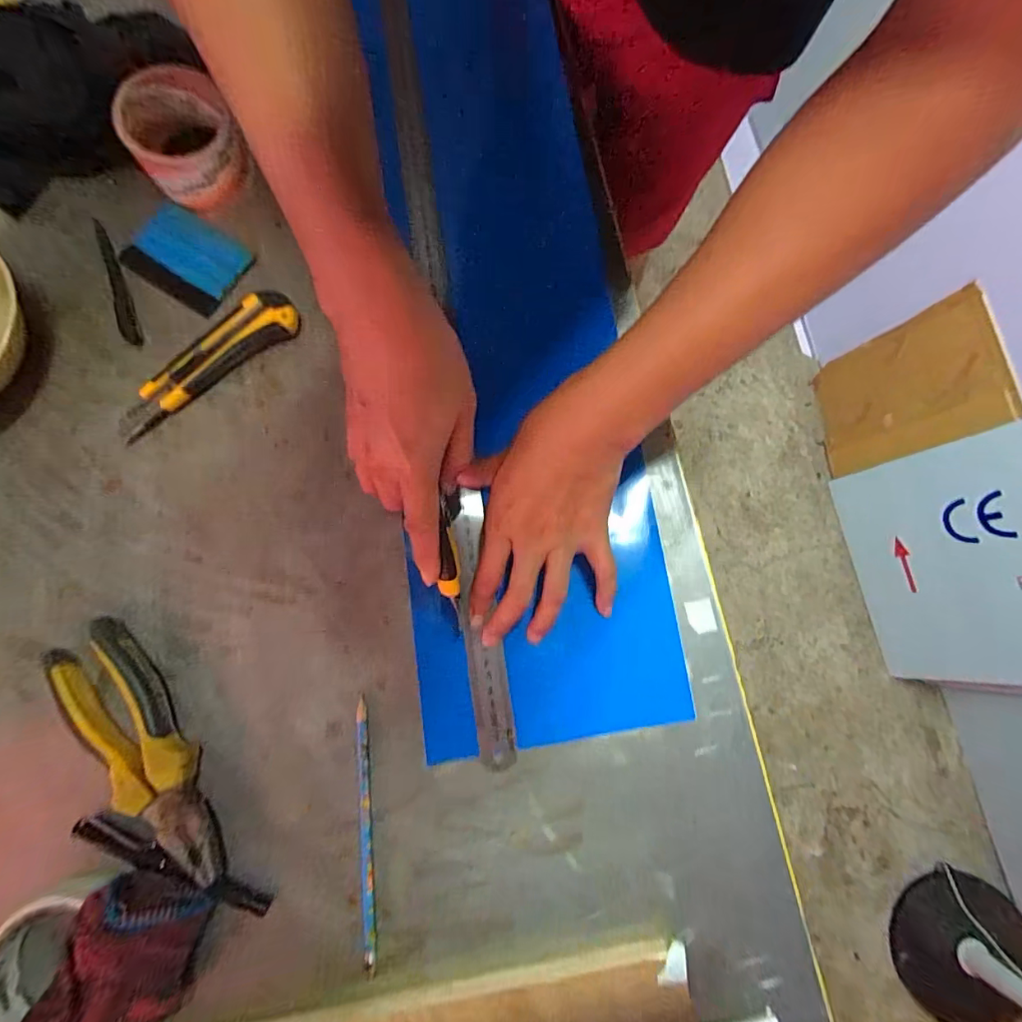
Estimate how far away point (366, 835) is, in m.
0.332
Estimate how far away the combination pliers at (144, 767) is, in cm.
33.2
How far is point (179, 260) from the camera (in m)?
0.420
